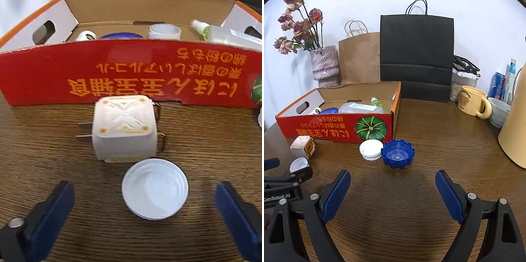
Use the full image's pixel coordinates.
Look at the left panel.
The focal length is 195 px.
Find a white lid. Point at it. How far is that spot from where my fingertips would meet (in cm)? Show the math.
Where the fingertips would meet: pixel (143, 179), depth ≈ 13.1 cm
White lid: pixel (154, 193), depth ≈ 11.2 cm
Forward = object depth - fingertip depth = 11.2 - 13.1 = -1.9 cm
Right of the fingertips ≈ 0.7 cm
Down from the fingertips ≈ 0.4 cm
Total distance = sqrt(forward^2 + right^2 + down^2) = sqrt((-1.9)^2 + 0.7^2 + 0.4^2) = 2.1 cm
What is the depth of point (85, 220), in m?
0.114
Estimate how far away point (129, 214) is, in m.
0.118
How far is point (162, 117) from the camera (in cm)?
17.3
